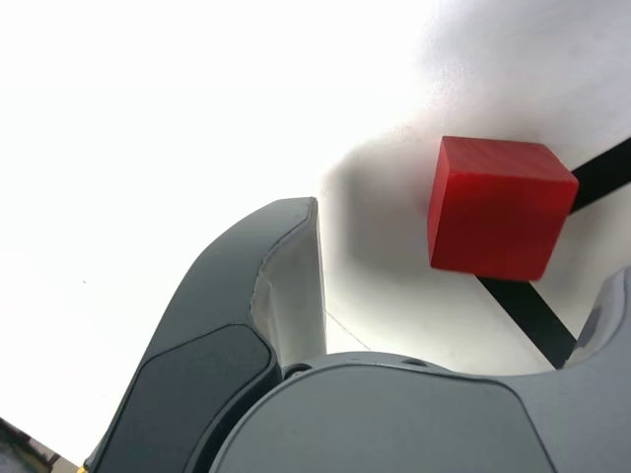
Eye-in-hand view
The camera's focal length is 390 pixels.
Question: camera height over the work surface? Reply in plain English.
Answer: The lens's height over the work surface is 16 centimetres.

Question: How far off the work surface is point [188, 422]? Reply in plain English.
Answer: Relative to the work surface, the height of point [188, 422] is 13 centimetres.

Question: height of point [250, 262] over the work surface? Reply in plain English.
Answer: Point [250, 262] is 9 centimetres above the work surface.

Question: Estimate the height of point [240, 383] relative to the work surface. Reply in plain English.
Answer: Relative to the work surface, the height of point [240, 383] is 13 centimetres.

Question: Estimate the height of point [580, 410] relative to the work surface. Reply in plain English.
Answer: Measured up from the work surface, point [580, 410] is at 13 centimetres.

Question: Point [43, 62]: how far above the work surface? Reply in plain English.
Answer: Measured up from the work surface, point [43, 62] is at 0 centimetres.

